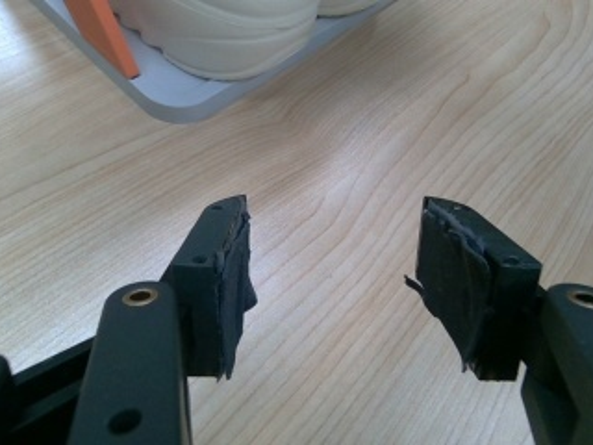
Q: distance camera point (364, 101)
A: ~24.2 cm.
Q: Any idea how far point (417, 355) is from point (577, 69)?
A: ~28.0 cm.
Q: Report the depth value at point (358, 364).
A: ~16.9 cm.
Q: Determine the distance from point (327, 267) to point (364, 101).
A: ~11.3 cm.
